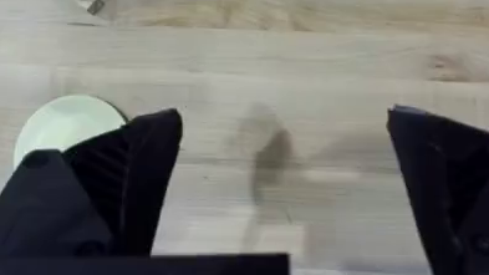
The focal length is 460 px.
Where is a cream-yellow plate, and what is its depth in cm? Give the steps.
Location: (75, 117)
Edge pixels: (16, 141), (109, 104)
Size in pixels = sqrt((109 - 16)**2 + (141 - 104)**2) = 100 px
Physical size ~ 9.7 cm
Depth = focal length * physical size / size in pixels = 460 * 9.7 / 100 = 44.6 cm
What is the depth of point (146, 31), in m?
0.463
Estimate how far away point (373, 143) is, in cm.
43.2
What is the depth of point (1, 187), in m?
0.438
